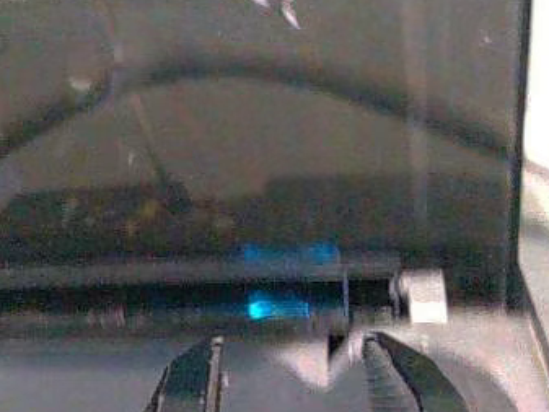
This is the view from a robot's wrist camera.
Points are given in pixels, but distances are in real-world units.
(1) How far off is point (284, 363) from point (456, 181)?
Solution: 10.2 cm
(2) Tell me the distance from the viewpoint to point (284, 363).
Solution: 27.9 cm
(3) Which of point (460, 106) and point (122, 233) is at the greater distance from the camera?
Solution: point (122, 233)
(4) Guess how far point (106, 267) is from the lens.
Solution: 29.9 cm
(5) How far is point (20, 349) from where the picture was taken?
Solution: 30.7 cm
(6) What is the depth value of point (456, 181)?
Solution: 26.1 cm
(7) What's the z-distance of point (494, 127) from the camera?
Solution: 24.8 cm
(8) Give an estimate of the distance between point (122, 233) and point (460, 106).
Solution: 15.6 cm
